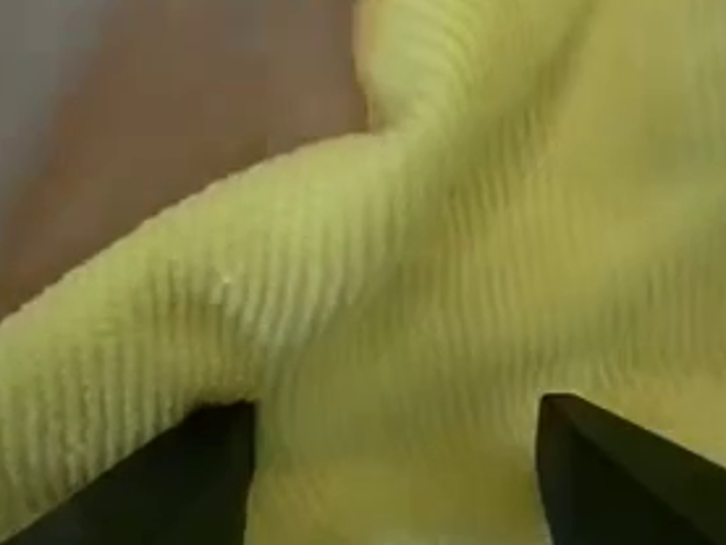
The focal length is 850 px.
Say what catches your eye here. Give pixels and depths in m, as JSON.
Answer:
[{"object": "yellow towel", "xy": [653, 300], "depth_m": 0.118}]

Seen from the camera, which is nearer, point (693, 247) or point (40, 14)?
point (40, 14)

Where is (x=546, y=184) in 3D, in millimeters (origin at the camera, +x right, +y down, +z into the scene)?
(23, -11, 110)

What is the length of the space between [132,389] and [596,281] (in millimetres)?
61

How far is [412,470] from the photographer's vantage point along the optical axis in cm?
11.1

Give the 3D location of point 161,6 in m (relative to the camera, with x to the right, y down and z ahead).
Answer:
(-0.023, -0.030, 0.094)

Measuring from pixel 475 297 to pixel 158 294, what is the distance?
40 mm

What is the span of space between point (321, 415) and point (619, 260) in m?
0.045

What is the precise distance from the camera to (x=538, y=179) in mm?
109

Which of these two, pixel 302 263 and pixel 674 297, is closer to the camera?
pixel 302 263

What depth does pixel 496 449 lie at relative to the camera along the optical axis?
0.375 ft

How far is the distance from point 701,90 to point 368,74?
0.146 feet

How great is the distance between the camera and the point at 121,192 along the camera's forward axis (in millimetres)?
101

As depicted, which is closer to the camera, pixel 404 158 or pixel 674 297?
pixel 404 158

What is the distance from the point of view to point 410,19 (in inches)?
3.90

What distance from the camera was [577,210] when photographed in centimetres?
11.2

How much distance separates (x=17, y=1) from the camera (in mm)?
86

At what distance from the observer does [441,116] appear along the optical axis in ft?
0.322
